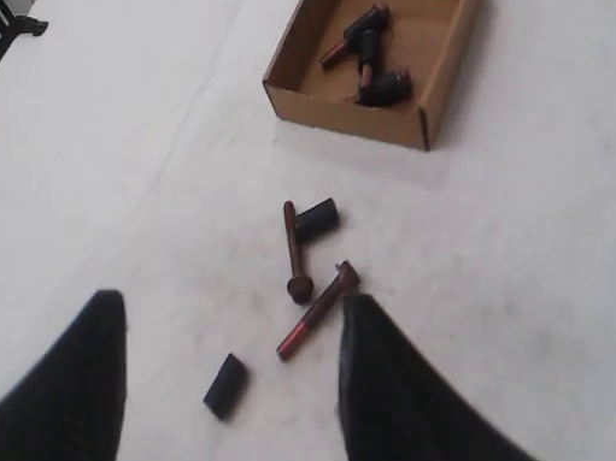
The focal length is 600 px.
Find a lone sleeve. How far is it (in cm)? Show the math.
Position in the image: (227, 386)
Edge pixels: (213, 380), (241, 395)
Span in the image = sqrt((241 - 213)^2 + (395 - 380)^2) = 32 px
Physical span ≈ 1.9 cm
Distance = focal length * physical span / span in the image = 600 * 1.9 / 32 = 35.6 cm
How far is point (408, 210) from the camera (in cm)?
38.8
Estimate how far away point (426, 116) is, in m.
0.387
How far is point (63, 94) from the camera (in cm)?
63.4
